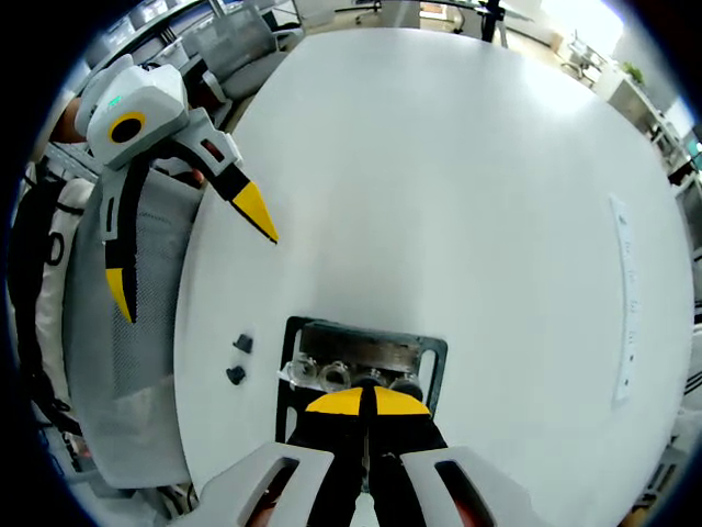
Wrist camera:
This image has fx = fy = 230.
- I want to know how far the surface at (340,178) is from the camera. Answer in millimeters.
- Around 220 millimeters
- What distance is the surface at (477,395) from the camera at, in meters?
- Around 0.172 meters
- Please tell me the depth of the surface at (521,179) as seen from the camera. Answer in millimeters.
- Around 201 millimeters
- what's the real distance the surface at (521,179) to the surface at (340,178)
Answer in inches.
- Around 8.0 inches
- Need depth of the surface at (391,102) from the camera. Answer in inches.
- Around 9.3 inches
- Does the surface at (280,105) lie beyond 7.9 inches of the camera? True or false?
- True
